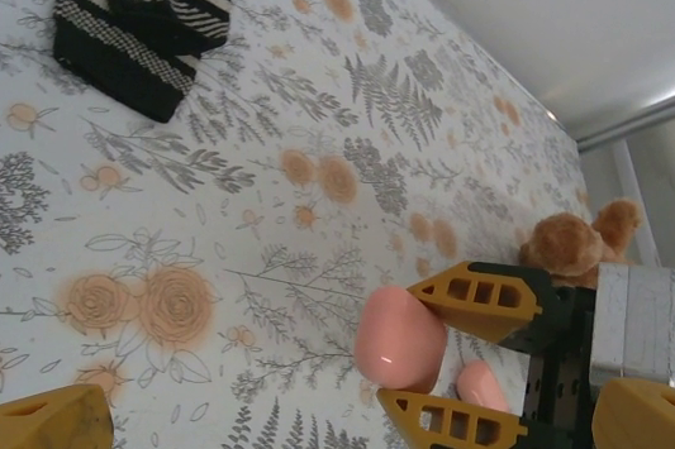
Which way must you shift to be aligned with the brown teddy bear near (x=565, y=246): left or right?
=> I'm going with right.
Distance the end effector must still advance to draw level with the brown teddy bear near (x=565, y=246) in meters? Round it.
=> I'd say 0.34 metres.
